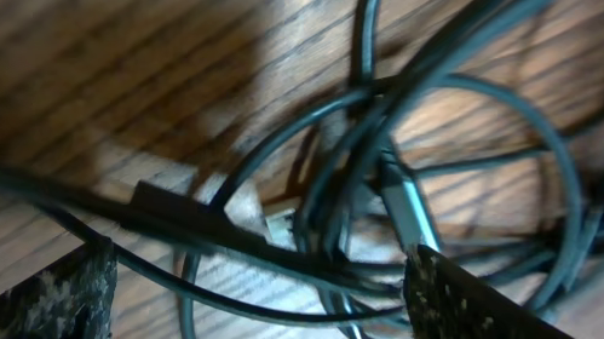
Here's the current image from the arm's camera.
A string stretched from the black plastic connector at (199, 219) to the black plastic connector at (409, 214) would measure 6.1 centimeters.
